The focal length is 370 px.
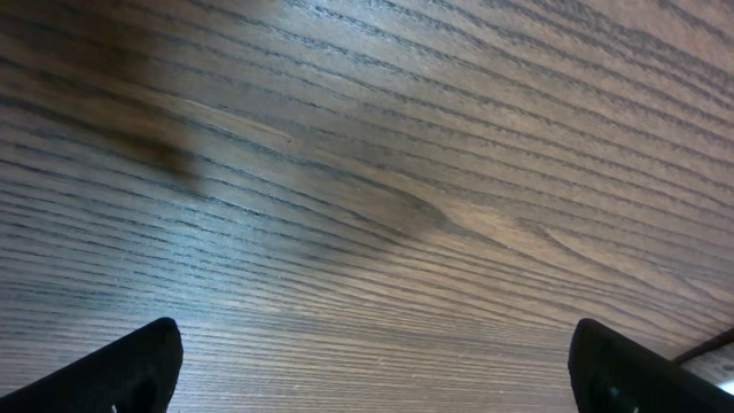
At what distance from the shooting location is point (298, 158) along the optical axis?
0.118 m

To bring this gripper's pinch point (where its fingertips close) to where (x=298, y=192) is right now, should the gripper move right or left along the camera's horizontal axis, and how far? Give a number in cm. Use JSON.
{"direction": "left", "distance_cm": 2.2}

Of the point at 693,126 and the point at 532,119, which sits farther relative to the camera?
the point at 693,126

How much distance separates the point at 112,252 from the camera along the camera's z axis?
0.117 meters

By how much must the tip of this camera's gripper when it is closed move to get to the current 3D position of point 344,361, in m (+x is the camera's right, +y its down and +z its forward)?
(-0.011, 0.041, 0.084)

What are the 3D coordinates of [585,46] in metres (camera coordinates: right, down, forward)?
(0.073, -0.054, 0.124)

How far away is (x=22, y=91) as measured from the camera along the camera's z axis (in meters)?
0.089

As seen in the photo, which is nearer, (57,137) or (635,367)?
(635,367)

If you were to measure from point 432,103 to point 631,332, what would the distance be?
0.235 metres

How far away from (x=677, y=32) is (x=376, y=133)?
11.5cm

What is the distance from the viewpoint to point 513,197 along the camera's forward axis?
15.2 centimetres

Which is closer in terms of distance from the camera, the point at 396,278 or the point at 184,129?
the point at 184,129

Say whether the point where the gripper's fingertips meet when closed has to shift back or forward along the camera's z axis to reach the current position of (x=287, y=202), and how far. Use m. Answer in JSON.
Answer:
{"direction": "forward", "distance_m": 0.030}

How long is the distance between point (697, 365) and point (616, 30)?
13.14 inches

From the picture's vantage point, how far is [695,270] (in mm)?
228

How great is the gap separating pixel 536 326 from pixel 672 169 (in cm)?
10.5

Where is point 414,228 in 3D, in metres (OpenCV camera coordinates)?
(0.018, 0.008, 0.147)

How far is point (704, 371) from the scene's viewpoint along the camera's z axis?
12.54 inches

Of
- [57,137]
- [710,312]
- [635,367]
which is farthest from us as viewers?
[710,312]

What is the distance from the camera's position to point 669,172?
172mm

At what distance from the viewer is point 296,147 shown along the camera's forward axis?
11.5 cm

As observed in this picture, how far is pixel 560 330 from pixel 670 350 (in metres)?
0.139

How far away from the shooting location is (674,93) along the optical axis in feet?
0.482

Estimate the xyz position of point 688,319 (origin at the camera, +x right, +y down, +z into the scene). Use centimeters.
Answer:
(23.0, 8.1, 26.5)

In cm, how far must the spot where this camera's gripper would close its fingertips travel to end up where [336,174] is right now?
5.4

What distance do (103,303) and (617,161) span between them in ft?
0.677

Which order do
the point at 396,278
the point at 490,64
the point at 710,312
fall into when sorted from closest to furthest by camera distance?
the point at 490,64 < the point at 396,278 < the point at 710,312
